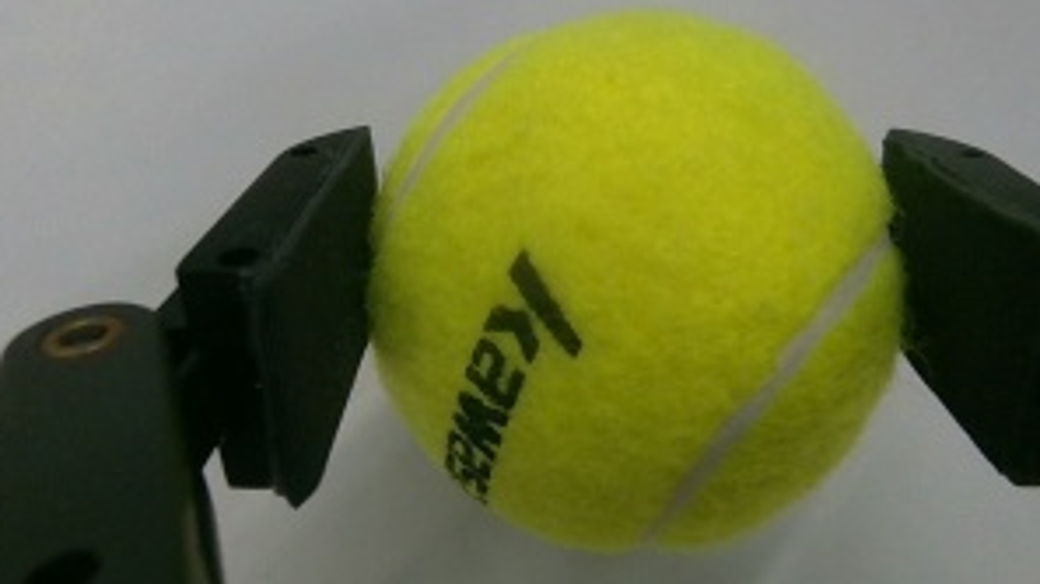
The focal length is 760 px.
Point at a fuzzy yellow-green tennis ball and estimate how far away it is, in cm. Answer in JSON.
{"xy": [635, 274], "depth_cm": 6.1}
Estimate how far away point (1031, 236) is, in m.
0.073
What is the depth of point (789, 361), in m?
0.064
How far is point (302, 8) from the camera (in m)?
0.177
